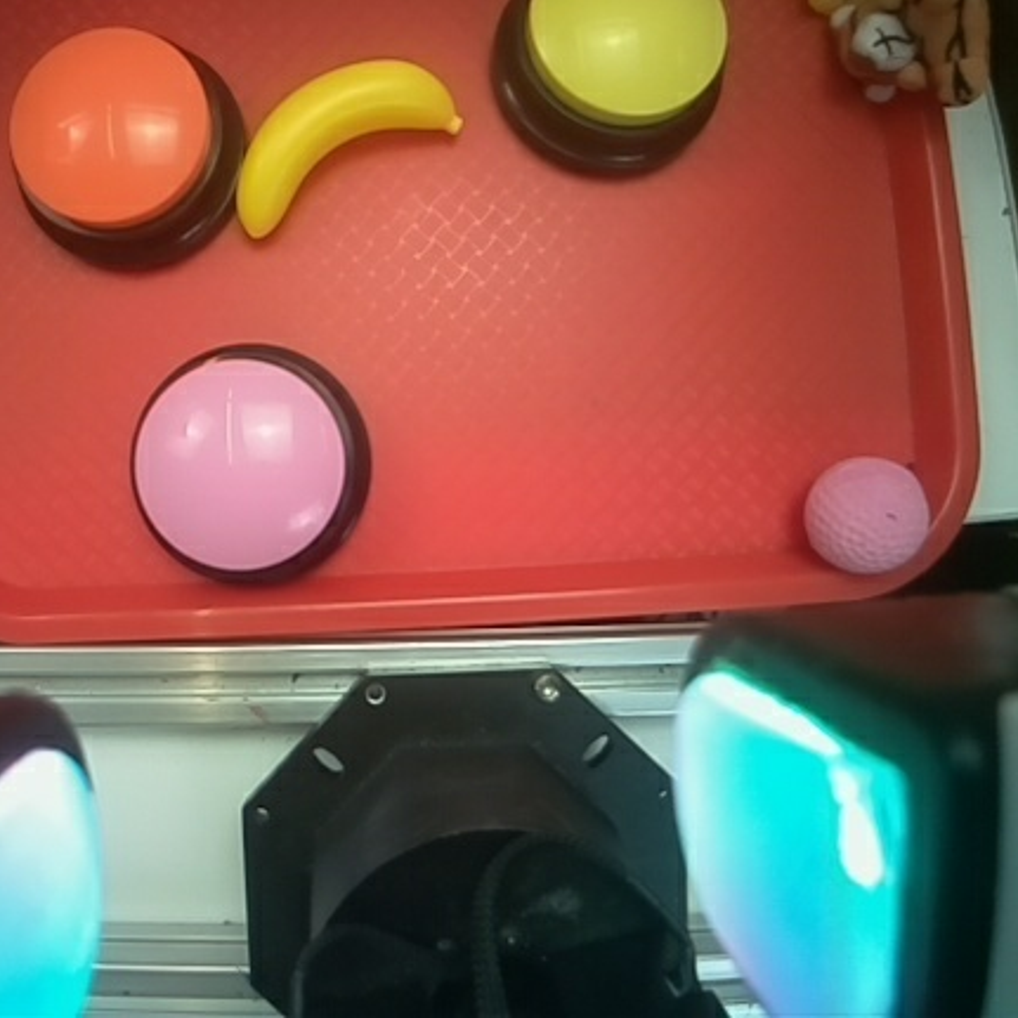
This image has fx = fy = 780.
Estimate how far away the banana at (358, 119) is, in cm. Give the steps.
True span ~ 8.1 cm
Edge pixels: (237, 186), (436, 78)
Span in pixels = sqrt((436 - 237)**2 + (186 - 78)**2) = 226 px
Depth = focal length * true span / span in pixels = 780 * 8.1 / 226 = 28.0 cm
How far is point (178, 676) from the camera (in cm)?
27.8
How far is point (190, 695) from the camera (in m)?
0.278
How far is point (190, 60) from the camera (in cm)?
26.8
